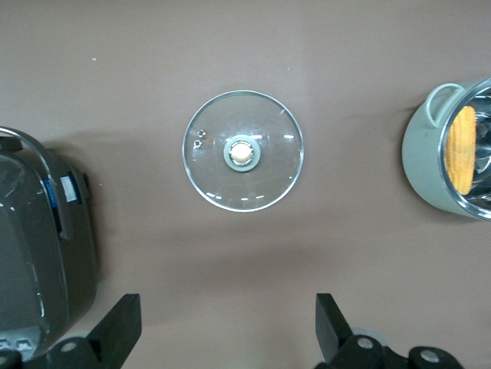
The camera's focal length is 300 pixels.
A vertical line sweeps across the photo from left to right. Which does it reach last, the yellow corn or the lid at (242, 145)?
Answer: the yellow corn
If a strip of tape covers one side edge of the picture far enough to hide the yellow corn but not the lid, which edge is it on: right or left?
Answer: right
